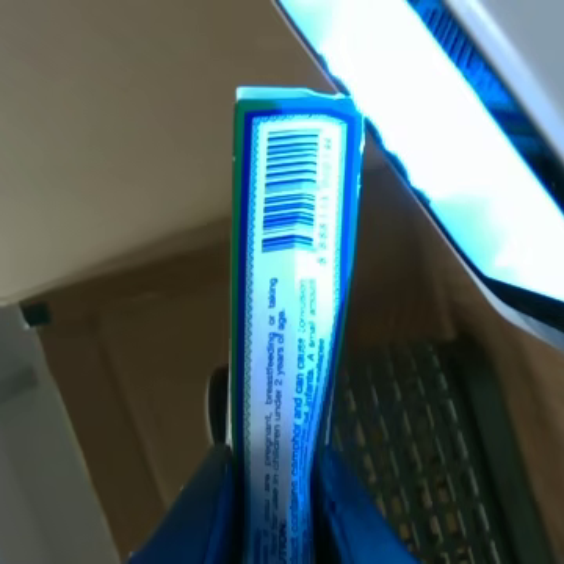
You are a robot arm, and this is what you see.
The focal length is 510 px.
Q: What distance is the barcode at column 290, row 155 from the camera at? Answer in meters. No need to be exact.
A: 0.07
